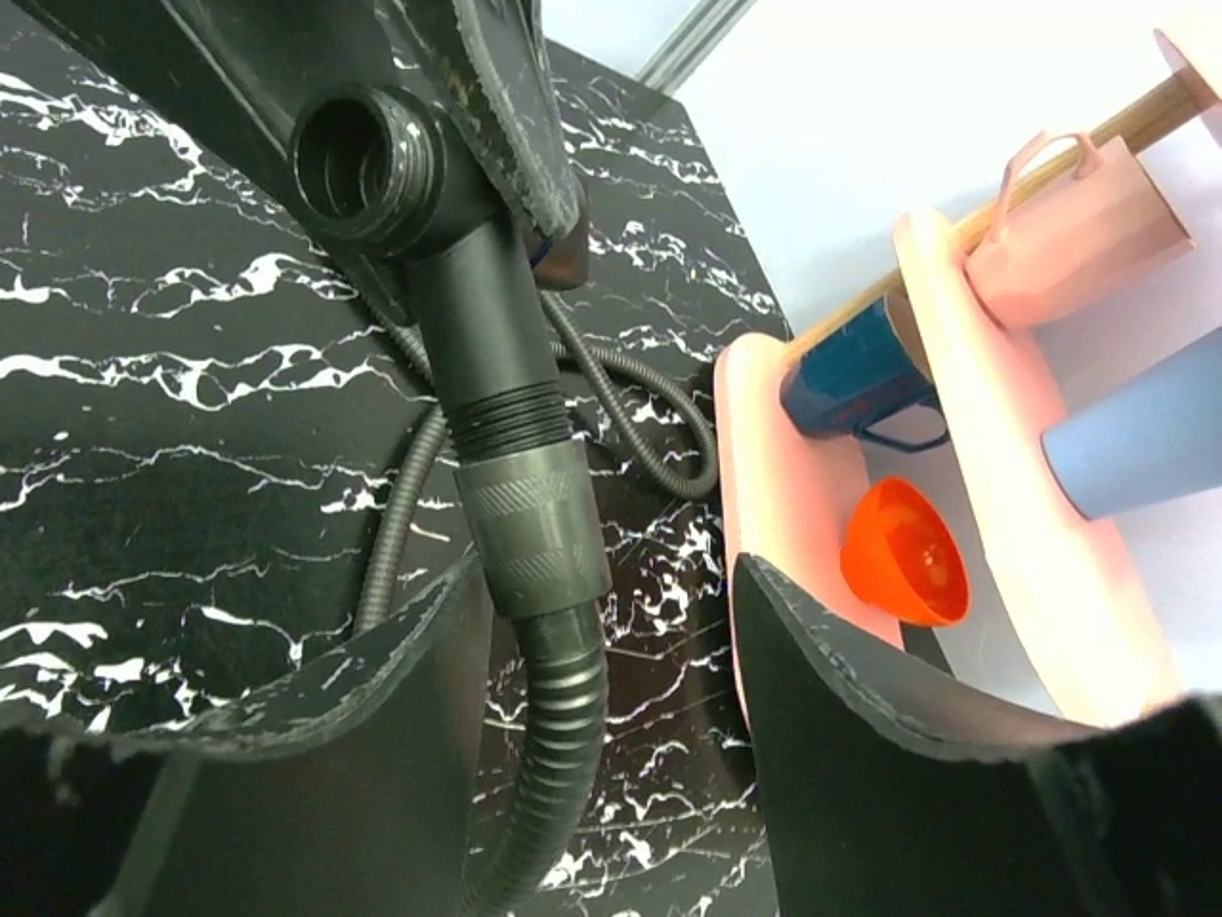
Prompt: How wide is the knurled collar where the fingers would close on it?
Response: 1.9cm

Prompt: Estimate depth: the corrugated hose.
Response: 11.4cm

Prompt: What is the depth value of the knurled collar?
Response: 11.5cm

